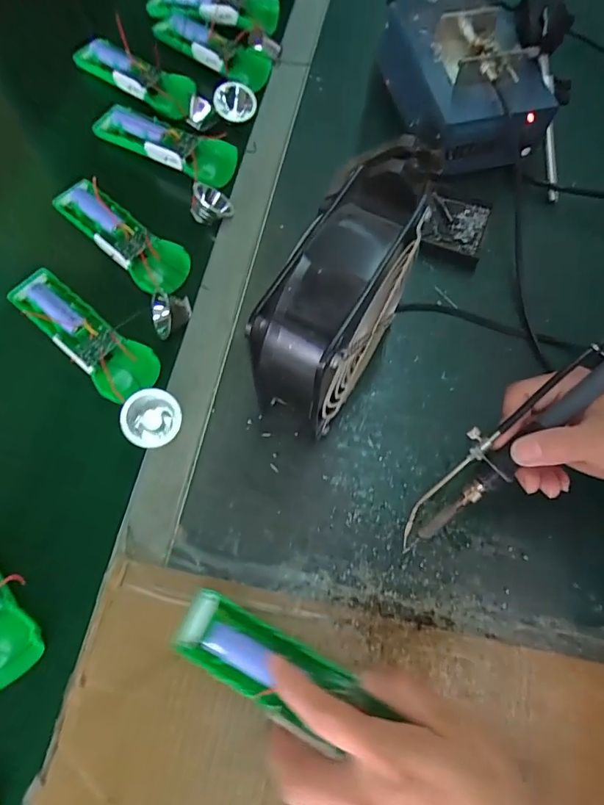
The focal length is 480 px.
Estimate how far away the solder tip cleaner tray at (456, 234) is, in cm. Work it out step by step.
Edge pixels: (461, 200), (446, 260)
True size ≈ 6.1 cm
Size in pixels = sqrt((461 - 446)^2 + (260 - 200)^2) = 62 px
Depth = focal length * true size / size in pixels = 480 * 6.1 / 62 = 47.2 cm
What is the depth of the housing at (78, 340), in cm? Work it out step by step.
Edge pixels: (32, 273), (146, 389)
True size ≈ 13.6 cm
Size in pixels = sqrt((146 - 32)^2 + (389 - 273)^2) = 163 px
Depth = focal length * true size / size in pixels = 480 * 13.6 / 163 = 40.0 cm
